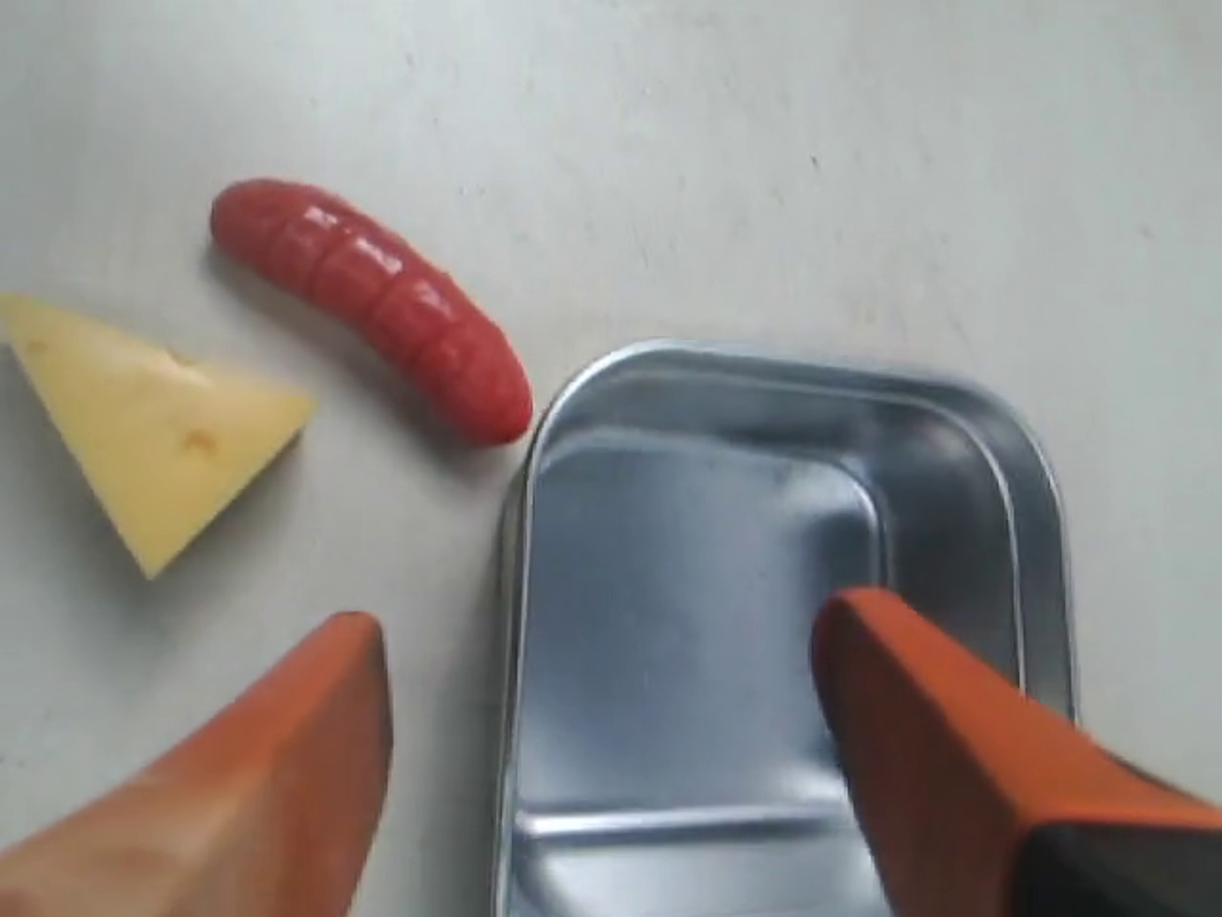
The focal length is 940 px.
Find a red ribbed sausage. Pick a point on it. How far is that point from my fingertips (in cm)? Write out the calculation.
Where the fingertips would meet: pixel (621, 682), depth ≈ 12.0 cm
Red ribbed sausage: pixel (373, 306), depth ≈ 23.4 cm
Forward = object depth - fingertip depth = 23.4 - 12.0 = 11.4 cm
Right of the fingertips ≈ -6.0 cm
Down from the fingertips ≈ -6.1 cm
Distance = √(forward² + right² + down²) = √(11.4² + (-6.0)² + (-6.1)²) = 14.3 cm
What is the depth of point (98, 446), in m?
0.198
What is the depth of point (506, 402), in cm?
24.1
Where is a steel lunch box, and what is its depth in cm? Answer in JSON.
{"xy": [713, 556], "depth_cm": 27.9}
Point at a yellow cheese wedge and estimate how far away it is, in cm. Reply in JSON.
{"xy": [142, 419], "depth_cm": 20.2}
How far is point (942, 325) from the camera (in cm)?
32.7
